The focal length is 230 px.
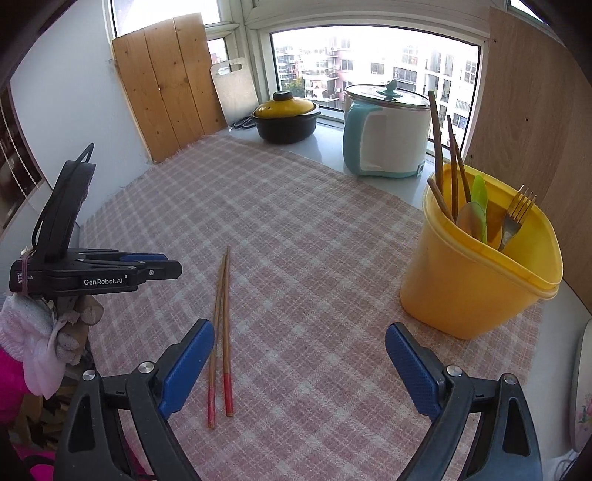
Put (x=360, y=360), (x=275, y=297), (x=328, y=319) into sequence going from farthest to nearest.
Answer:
(x=275, y=297) > (x=328, y=319) > (x=360, y=360)

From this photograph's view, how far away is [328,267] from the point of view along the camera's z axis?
0.921 ft

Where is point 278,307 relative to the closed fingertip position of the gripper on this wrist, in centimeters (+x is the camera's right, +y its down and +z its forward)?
(-2.3, 2.1, 12.6)

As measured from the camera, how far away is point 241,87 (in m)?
0.59

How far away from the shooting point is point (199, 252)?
1.042 ft

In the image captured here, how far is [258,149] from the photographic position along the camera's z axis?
494 mm

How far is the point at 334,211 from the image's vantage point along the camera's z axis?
1.114 ft

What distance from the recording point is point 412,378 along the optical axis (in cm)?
7.6

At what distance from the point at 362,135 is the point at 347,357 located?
0.31 m

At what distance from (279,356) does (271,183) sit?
0.30m

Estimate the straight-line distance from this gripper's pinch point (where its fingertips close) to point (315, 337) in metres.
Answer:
0.11

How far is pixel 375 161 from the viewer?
0.36 m

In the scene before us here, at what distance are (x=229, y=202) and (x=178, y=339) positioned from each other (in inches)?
9.58

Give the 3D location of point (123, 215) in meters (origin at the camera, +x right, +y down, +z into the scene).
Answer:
(-0.412, -0.100, 0.416)

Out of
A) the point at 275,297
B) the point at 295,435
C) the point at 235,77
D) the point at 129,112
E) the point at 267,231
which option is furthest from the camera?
the point at 235,77

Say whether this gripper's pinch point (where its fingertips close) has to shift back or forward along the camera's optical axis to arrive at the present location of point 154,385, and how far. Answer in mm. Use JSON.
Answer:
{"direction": "back", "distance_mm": 68}

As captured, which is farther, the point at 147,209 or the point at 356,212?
the point at 147,209

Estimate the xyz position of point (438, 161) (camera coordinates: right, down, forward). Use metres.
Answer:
(0.098, -0.066, 0.126)

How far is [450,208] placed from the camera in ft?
0.60

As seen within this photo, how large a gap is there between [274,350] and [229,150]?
19.39 inches

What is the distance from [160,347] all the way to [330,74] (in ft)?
2.47

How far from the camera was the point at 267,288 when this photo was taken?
271 mm

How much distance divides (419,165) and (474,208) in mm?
262

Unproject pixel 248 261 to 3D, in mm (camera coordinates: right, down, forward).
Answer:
(-65, 5, 299)

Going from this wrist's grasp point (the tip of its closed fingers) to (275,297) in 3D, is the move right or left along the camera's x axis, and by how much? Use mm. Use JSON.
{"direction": "left", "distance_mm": 27}

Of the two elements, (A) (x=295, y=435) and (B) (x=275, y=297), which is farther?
(B) (x=275, y=297)

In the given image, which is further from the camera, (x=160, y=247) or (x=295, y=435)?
(x=160, y=247)
